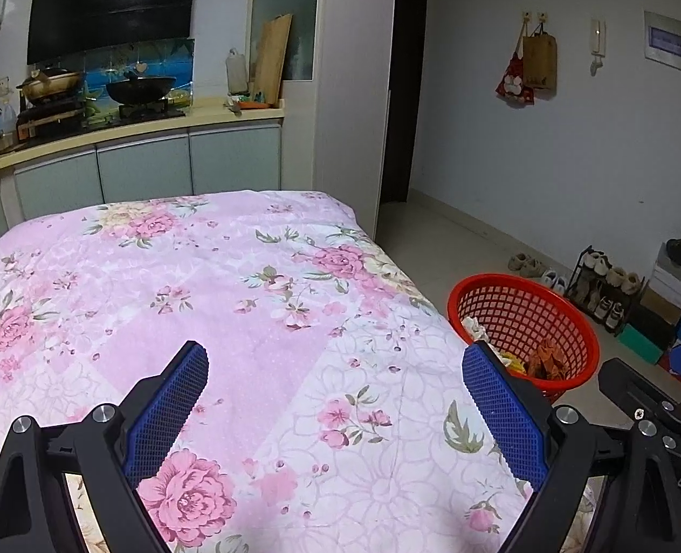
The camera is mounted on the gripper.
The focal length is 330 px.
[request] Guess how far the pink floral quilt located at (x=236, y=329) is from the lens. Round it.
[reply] ~0.29 m
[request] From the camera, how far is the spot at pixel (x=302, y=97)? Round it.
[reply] ~1.07 m
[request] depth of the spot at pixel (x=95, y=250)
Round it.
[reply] ~0.37 m
